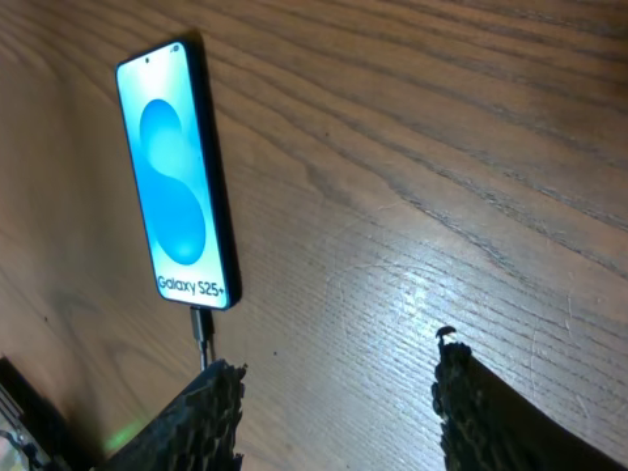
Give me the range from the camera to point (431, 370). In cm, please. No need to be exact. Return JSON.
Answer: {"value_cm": 20}
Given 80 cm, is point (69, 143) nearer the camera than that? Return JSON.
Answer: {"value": true}
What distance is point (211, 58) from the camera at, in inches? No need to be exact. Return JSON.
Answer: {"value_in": 9}
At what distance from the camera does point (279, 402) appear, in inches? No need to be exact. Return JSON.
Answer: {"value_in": 10}
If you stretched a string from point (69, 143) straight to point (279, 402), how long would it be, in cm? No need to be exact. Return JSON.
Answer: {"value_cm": 26}
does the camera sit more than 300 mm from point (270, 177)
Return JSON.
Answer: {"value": false}
